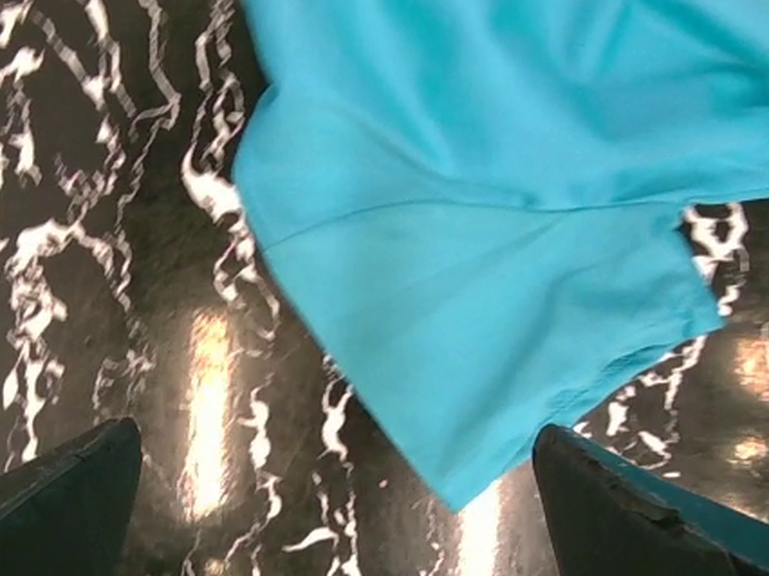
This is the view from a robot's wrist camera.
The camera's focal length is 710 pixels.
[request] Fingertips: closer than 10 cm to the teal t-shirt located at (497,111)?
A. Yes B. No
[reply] B
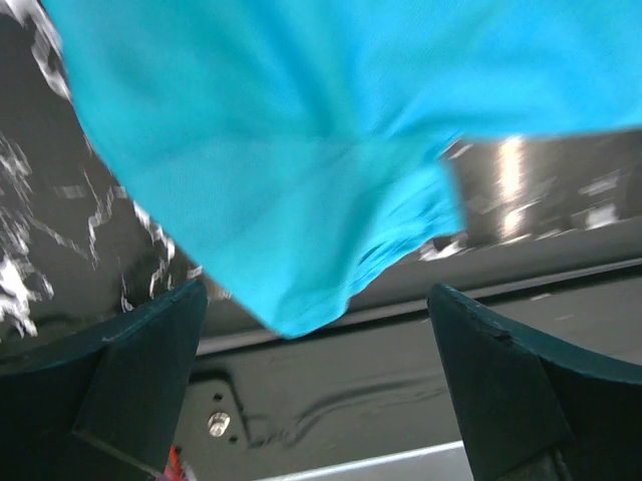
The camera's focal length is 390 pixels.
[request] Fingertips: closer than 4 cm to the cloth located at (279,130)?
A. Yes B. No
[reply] B
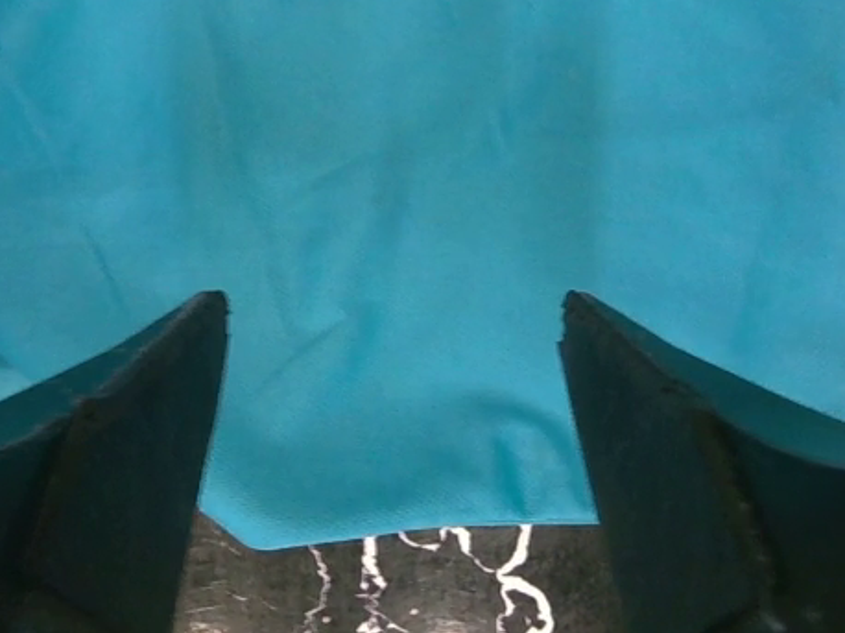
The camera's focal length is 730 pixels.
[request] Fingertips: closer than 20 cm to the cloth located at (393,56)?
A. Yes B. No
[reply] A
